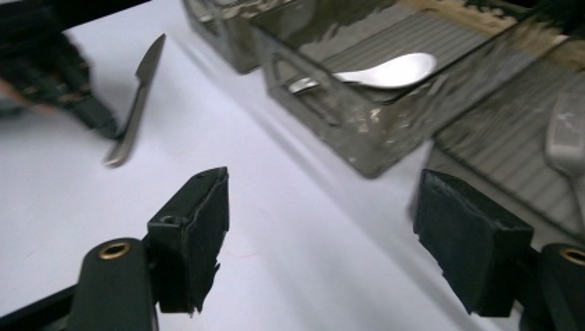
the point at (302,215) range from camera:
22.0 cm
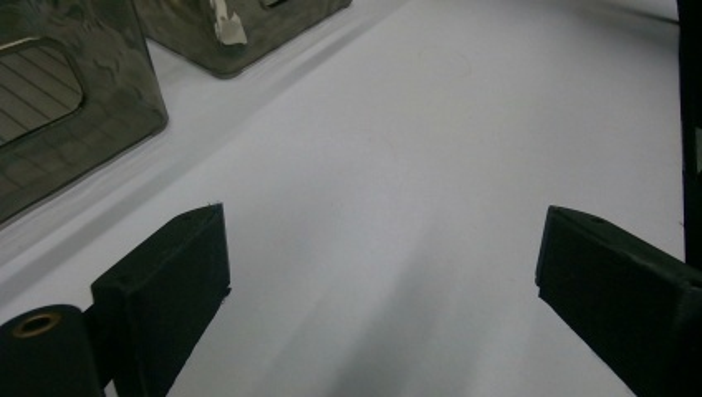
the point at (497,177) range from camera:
20.2 cm
